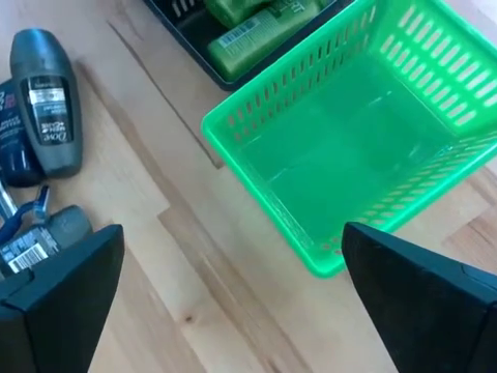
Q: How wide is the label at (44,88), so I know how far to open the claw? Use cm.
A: About 3.0 centimetres
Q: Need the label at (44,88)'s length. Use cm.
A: About 5.3 centimetres
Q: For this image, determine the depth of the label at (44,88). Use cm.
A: About 25.2 centimetres
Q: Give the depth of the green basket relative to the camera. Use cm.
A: About 23.5 centimetres
